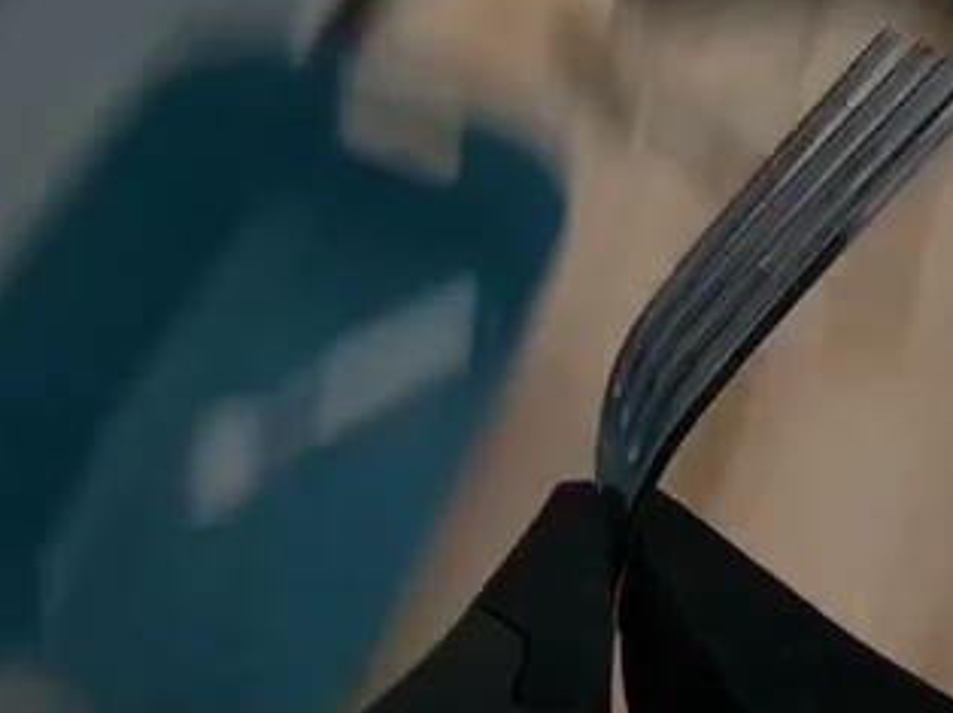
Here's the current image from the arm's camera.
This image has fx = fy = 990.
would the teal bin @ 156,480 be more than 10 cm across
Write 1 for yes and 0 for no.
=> 1
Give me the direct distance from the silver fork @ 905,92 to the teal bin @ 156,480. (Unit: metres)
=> It's about 0.413 m.
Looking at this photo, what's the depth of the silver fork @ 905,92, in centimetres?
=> The silver fork @ 905,92 sits about 9.8 cm away.
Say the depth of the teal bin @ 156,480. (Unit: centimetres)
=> It's roughly 44.5 cm from the lens.
